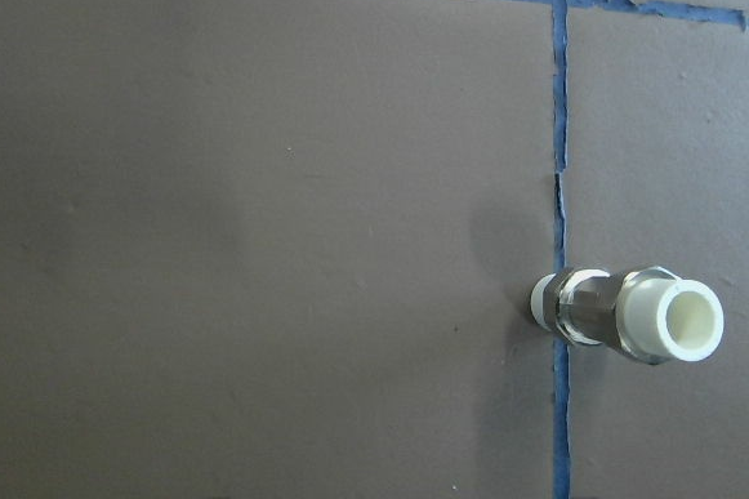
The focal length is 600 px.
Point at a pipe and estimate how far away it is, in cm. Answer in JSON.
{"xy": [654, 315], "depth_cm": 24.0}
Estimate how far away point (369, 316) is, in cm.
31.8
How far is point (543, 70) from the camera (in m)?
0.350
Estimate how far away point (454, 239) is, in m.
0.330
